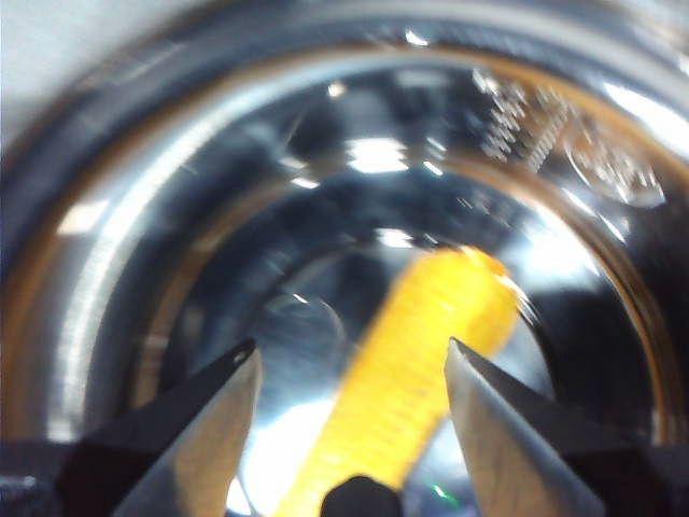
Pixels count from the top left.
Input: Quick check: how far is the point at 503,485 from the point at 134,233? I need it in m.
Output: Roughly 0.136 m.
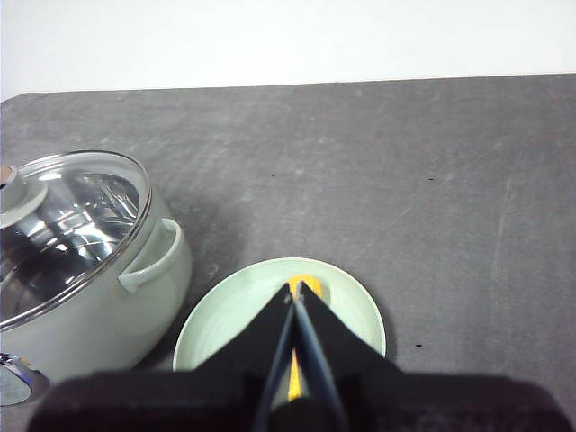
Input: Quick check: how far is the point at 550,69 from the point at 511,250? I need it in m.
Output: Roughly 0.413 m.
